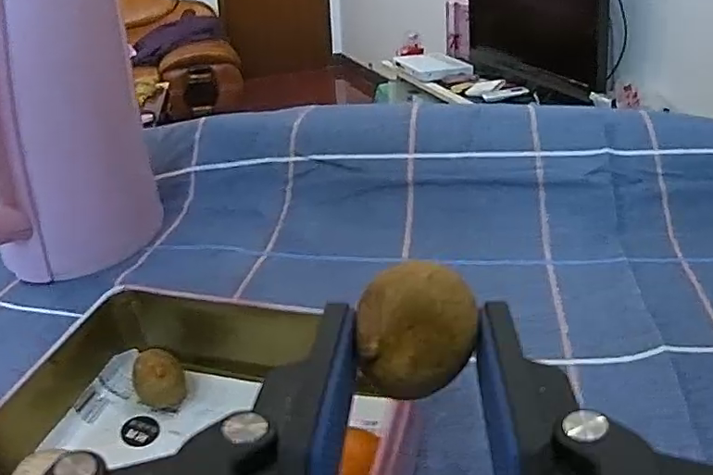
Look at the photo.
Operator: If the arm swaps the places of the tall pink kettle and the brown kiwi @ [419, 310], which way does the tall pink kettle travel in the image, left or right?
Robot: Right.
Operator: Making a collage where they overlap and the real depth order is kept, which of the brown kiwi or the tall pink kettle goes in front?
Robot: The brown kiwi.
Operator: After rotating the photo 90 degrees counterclockwise, is the tall pink kettle lower or higher than the brown kiwi?
Robot: Lower.
Operator: Would a stick that only spans the distance from the camera to the tall pink kettle be long enough to touch the brown kiwi from the camera?
Robot: Yes.
